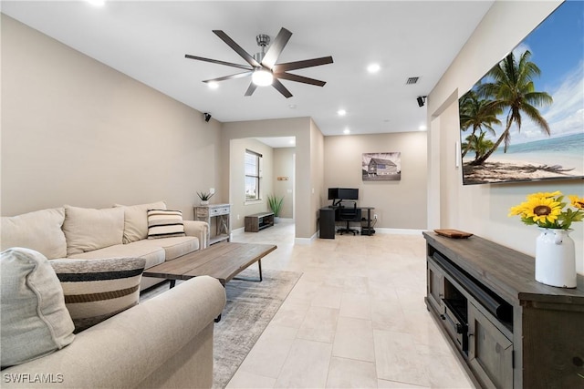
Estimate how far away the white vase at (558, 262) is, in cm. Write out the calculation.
Endpoints: (555, 229), (555, 287)
Real size ~ 25.0 cm
Size in the image = 287 - 229 = 58 px
Focal length ~ 250 px
Distance from the camera = focal length * real size / size in the image = 250 * 25.0 / 58 = 107.8 cm
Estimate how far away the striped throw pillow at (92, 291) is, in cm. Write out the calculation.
Endpoints: (50, 261), (145, 261)
Real size ~ 32.9 cm
Size in the image = 145 - 50 = 95 px
Distance from the camera = focal length * real size / size in the image = 250 * 32.9 / 95 = 86.6 cm
